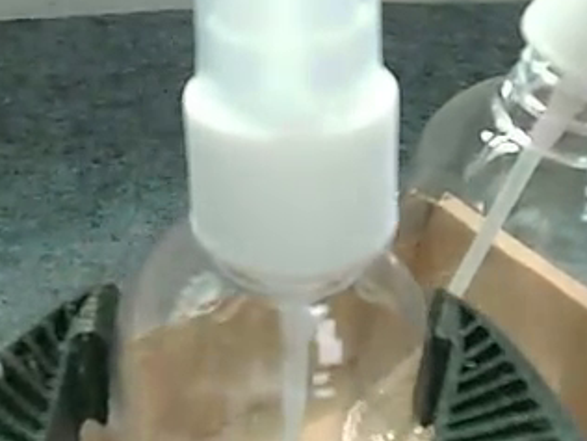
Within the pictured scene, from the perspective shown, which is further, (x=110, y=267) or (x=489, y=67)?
(x=489, y=67)

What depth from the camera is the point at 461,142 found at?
0.137 meters

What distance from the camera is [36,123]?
26.4cm

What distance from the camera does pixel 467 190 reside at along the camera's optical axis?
0.452ft

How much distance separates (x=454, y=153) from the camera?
0.137 m

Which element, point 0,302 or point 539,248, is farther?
point 0,302

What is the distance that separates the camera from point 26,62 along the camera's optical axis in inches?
11.27

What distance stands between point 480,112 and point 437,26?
218 millimetres

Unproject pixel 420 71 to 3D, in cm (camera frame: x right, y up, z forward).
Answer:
(4.7, 5.6, 31.7)

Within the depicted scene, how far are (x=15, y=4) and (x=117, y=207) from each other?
11.2 cm

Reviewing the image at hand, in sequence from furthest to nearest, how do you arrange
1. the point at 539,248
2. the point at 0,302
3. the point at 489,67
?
the point at 489,67 > the point at 0,302 > the point at 539,248

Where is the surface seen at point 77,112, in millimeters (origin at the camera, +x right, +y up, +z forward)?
(-72, 36, 271)

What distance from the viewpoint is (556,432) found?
3.85 inches

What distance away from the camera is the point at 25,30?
29.9 cm

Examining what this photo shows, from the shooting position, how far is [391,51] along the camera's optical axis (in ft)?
1.068

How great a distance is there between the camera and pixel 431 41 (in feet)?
1.097

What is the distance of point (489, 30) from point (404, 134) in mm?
86

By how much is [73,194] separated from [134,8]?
0.107 metres

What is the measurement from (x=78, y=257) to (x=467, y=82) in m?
0.164

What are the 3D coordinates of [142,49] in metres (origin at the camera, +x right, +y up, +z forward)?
(-0.056, 0.063, 0.302)

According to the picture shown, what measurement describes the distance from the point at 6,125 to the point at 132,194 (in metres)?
0.052

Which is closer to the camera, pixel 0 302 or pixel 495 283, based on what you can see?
pixel 495 283

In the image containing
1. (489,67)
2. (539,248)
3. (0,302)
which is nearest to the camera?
(539,248)
